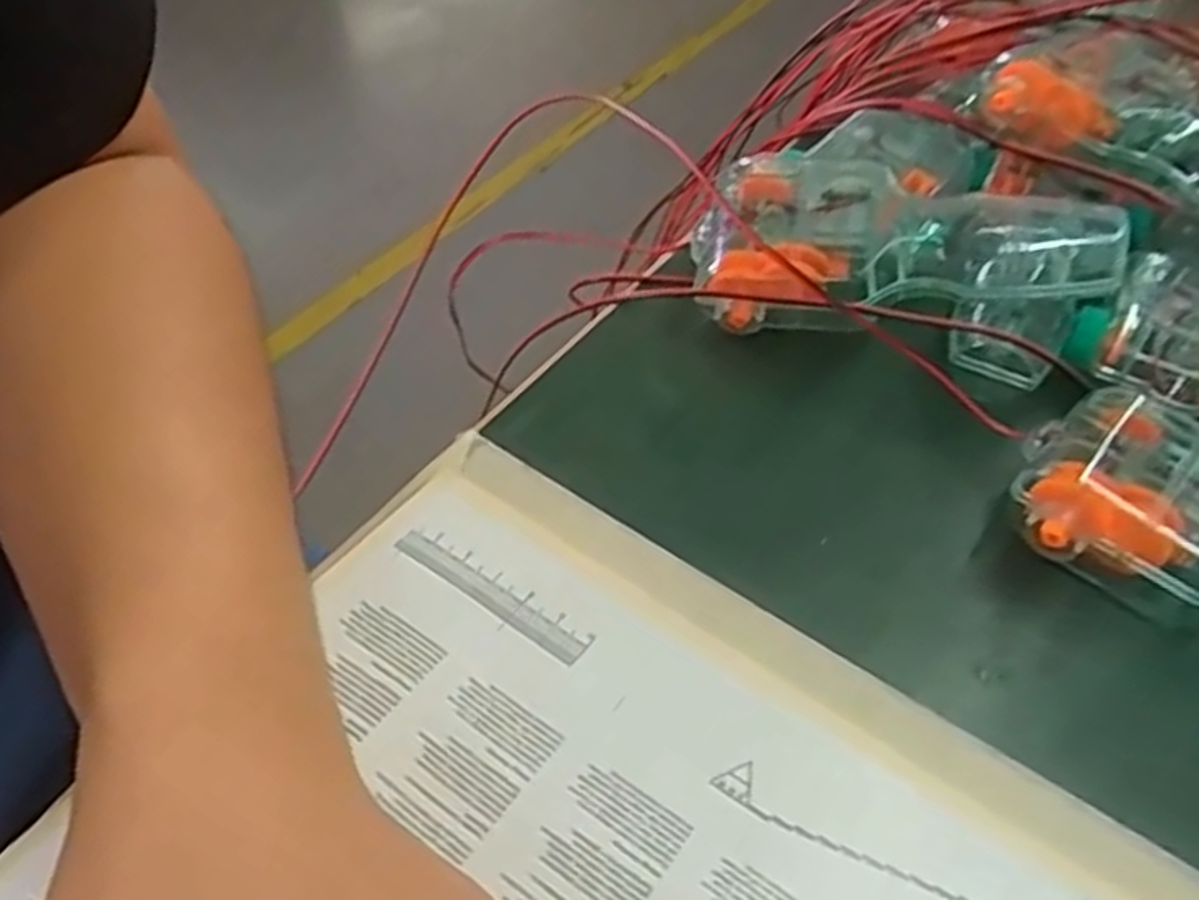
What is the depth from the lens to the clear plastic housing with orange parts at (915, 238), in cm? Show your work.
Edge pixels: (691, 244), (1128, 244)
Physical size parallel to the image plane: about 13.6 cm
Size in the image = 1128 - 691 = 437 px
Focal length: about 1040 px
Distance = focal length * physical size / size in the image = 1040 * 13.6 / 437 = 32.4 cm
